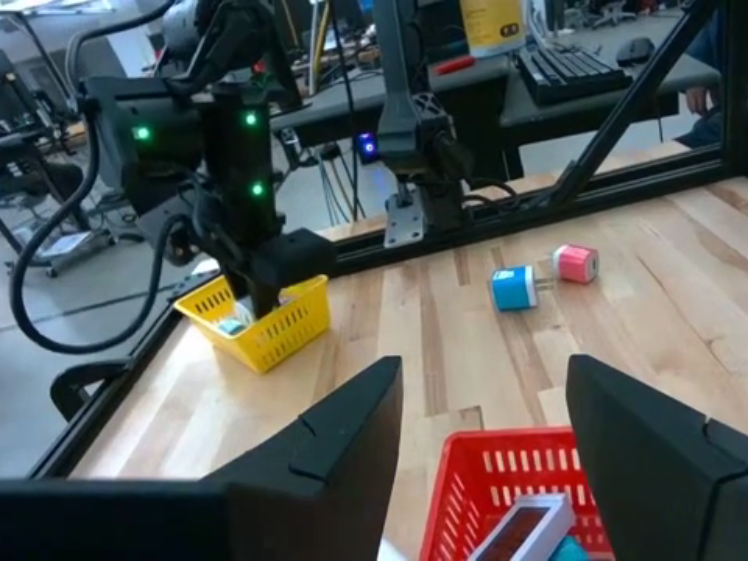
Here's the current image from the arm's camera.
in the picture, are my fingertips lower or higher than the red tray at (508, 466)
Higher
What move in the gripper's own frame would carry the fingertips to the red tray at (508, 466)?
Right: 1.0 in / down: 5.3 in / forward: 5.2 in
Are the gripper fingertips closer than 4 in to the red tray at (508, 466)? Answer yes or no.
No
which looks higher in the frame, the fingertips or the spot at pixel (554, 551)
The fingertips
